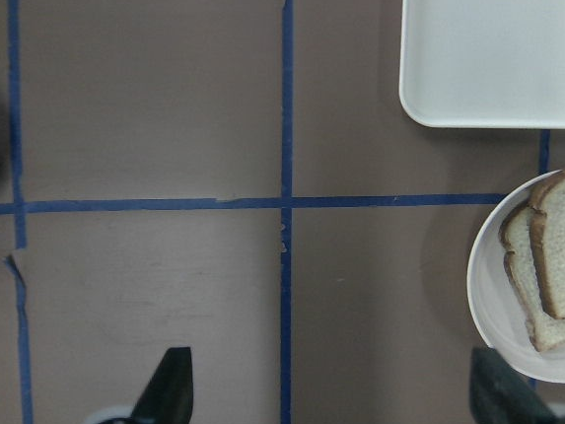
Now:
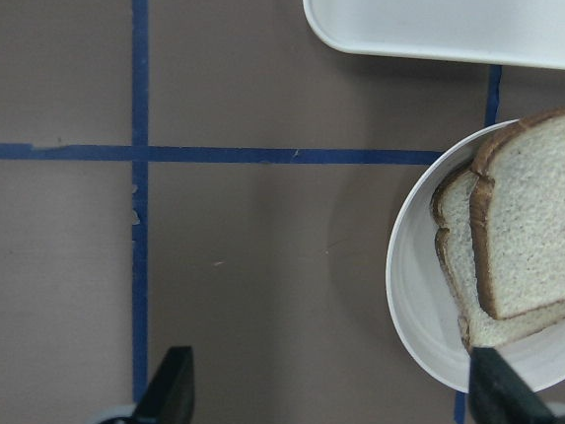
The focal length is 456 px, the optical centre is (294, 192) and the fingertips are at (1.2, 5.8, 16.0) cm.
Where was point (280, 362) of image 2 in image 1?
[387, 352]
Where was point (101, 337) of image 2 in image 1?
[260, 333]
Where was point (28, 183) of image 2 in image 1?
[214, 225]
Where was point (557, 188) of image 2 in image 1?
out of view
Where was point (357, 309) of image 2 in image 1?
[445, 314]
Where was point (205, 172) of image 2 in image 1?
[330, 213]
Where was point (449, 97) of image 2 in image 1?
[509, 154]
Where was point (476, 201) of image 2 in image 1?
[534, 229]
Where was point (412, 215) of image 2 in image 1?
[485, 242]
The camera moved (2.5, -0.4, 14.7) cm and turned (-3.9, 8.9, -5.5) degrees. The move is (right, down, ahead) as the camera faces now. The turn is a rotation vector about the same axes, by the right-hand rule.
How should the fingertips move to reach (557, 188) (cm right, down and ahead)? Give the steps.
Match in image 1: out of view, so can't triangulate
Estimated depth ≈ 26.6 cm
Right of the camera = (x - centre x) × depth / focal length = (557 - 294) × 26.6 / 456 = 15.3 cm
Down from the camera = (y - centre y) × depth / focal length = (188 - 192) × 26.6 / 456 = -0.2 cm
Offset = (right, down, depth) - fingertips = (15.3, -0.2, 26.6) - (1.2, 5.8, 16.0) = (14.1, -6.0, 10.6) cm
Would the fingertips close on that exact spot? no
